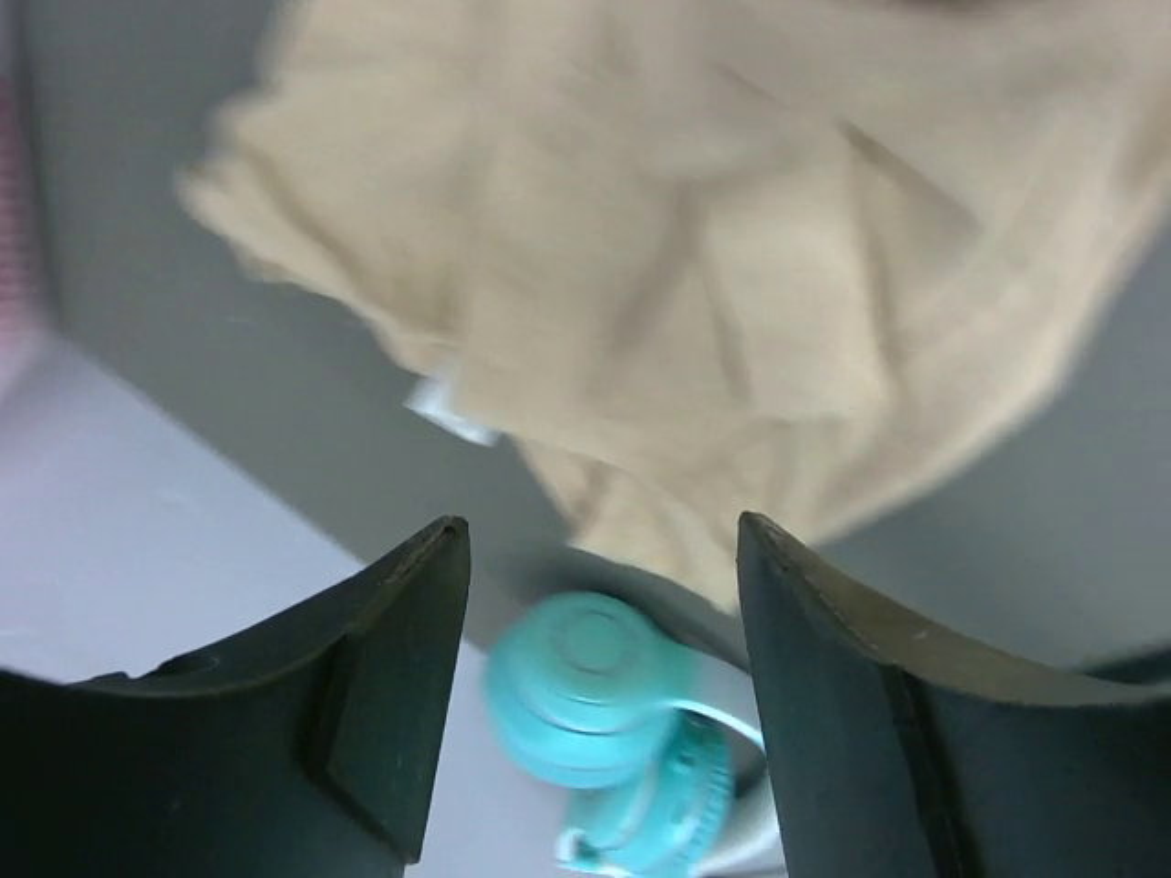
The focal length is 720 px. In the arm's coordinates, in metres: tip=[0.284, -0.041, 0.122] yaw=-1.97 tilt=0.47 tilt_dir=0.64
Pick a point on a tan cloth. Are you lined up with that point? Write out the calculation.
Tan cloth: pixel (765, 256)
Where the gripper would land: (729, 326)
Offset right in the image ≈ 0.008 m
Offset up in the image ≈ 0.024 m
Image right, in the arm's axes = (cos(yaw), sin(yaw)) = (cos(-1.97), sin(-1.97)) = (-0.389, -0.921)
Image up, in the arm's axes = (-sin(yaw), cos(yaw)) = (0.921, -0.389)
Move = offset right × image right + offset up × image up = 0.008 × (-0.389, -0.921) + 0.024 × (0.921, -0.389) = (0.019, -0.017) m
Target = tip + move = (0.284, -0.041) + (0.019, -0.017) = (0.303, -0.058) m
Length of the move = √(0.019² + (-0.017)²) = 0.025 m
Lined up (within 0.02 m)? 0.025 ≥ 0.02, so no
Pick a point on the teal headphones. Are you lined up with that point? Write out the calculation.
Teal headphones: pixel (612, 712)
Where the gripper would land: (729, 326)
Offset right in the image ≈ -0.021 m
Offset up in the image ≈ -0.156 m
Image right, in the arm's axes = (cos(yaw), sin(yaw)) = (cos(-1.97), sin(-1.97)) = (-0.389, -0.921)
Image up, in the arm's axes = (-sin(yaw), cos(yaw)) = (0.921, -0.389)
Move = offset right × image right + offset up × image up = -0.021 × (-0.389, -0.921) + (-0.156) × (0.921, -0.389) = (-0.136, 0.080) m
Target = tip + move = (0.284, -0.041) + (-0.136, 0.080) = (0.148, 0.039) m
Length of the move = √((-0.136)² + 0.080²) = 0.158 m
Lined up (within 0.02 m)? 0.158 ≥ 0.02, so no
